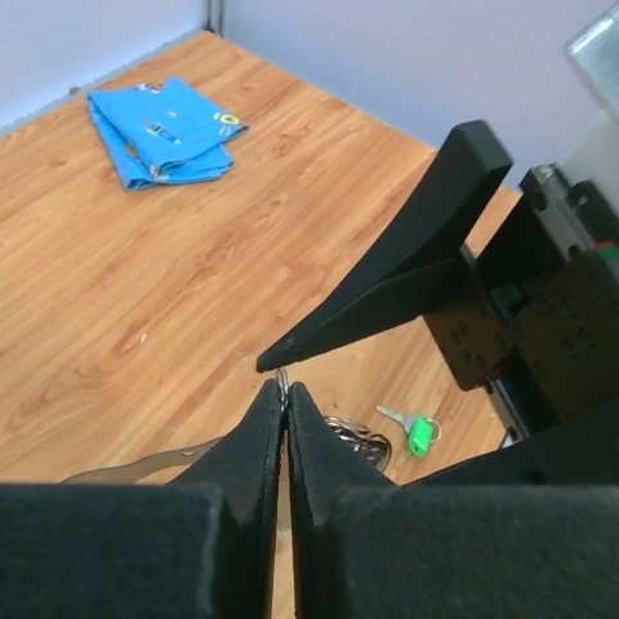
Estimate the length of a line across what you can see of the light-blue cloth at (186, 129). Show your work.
True span ~ 18.7 cm
Endpoints: (106, 143), (239, 120)
Apparent span = sqrt((239 - 106)**2 + (143 - 120)**2) = 135 px
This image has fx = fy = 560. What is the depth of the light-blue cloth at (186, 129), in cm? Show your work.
Distance = focal length * true span / apparent span = 560 * 18.7 / 135 = 77.6 cm
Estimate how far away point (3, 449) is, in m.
0.483
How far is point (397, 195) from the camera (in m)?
0.760
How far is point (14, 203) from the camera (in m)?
0.653
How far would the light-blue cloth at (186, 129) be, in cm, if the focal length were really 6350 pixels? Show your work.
Distance = focal length * true span / apparent span = 6350 * 18.7 / 135 = 879.6 cm
